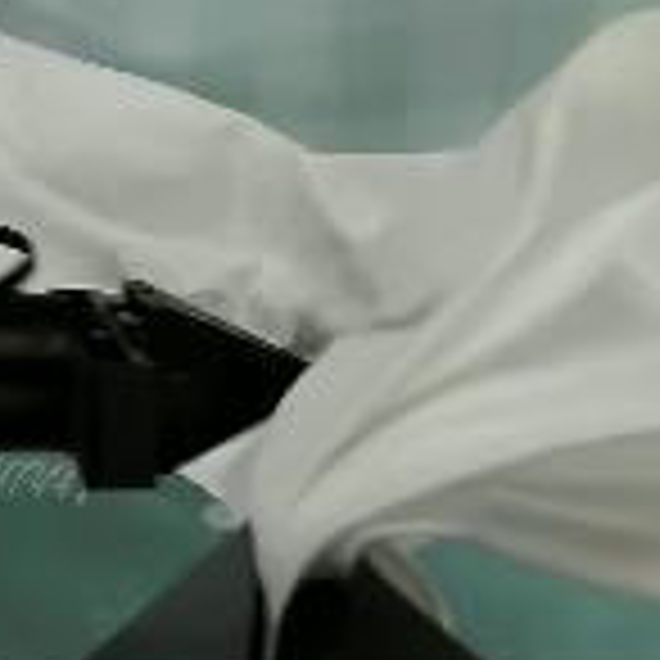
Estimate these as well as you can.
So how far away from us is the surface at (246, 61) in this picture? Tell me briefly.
About 498 mm from the camera.
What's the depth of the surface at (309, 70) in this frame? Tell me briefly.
Close to 483 mm.
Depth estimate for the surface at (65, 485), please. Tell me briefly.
523 mm from the camera.
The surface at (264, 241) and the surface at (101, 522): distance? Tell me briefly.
The distance is about 167 mm.
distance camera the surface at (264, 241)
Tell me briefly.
Approximately 465 mm.
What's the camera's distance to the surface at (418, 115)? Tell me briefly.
About 457 mm.
